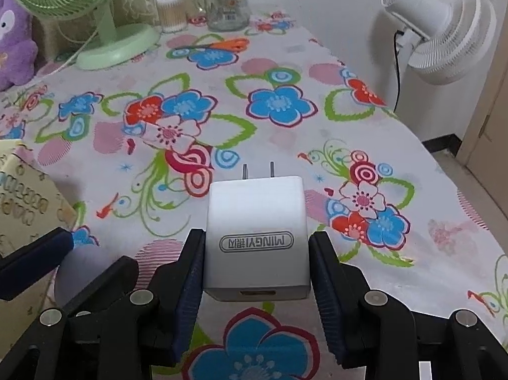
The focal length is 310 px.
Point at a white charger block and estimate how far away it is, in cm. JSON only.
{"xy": [256, 235], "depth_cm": 11.3}
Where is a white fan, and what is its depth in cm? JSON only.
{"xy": [451, 23], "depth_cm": 54.7}
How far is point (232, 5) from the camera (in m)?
0.498
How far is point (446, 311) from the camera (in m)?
0.169
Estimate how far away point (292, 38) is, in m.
0.496
